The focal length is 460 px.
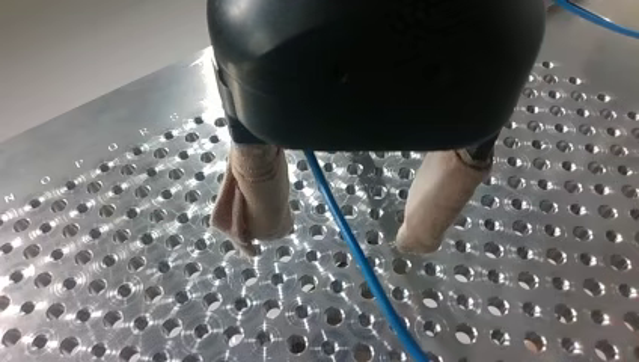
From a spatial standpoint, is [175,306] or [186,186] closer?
[175,306]

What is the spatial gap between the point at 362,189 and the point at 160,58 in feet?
0.600

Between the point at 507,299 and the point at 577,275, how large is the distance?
3.6 cm

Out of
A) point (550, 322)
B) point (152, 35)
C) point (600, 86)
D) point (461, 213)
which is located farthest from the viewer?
point (152, 35)

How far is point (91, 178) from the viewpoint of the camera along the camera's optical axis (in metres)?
0.260

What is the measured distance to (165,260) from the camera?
226mm

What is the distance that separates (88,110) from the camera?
29.2 centimetres

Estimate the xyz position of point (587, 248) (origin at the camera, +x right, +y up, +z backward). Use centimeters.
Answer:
(12.4, -2.5, -21.8)

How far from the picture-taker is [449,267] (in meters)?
0.216

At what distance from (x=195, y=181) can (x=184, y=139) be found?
0.113 feet

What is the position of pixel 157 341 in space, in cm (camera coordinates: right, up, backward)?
(-7.4, -6.4, -20.2)

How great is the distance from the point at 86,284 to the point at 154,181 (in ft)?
0.211

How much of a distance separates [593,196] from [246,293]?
0.592 feet

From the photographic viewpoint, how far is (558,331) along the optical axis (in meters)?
0.196

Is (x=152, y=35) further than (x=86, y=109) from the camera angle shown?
Yes

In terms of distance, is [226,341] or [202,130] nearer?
[226,341]

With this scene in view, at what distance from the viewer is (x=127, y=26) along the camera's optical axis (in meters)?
0.349

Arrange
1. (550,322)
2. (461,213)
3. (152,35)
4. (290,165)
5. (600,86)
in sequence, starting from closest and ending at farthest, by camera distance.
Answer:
1. (550,322)
2. (461,213)
3. (290,165)
4. (600,86)
5. (152,35)

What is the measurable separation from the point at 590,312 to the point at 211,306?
0.168 m

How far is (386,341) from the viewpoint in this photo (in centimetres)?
19.7

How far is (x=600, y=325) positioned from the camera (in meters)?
0.196

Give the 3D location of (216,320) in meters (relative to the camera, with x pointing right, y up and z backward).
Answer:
(-0.049, -0.056, -0.206)

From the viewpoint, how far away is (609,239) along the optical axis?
220 millimetres
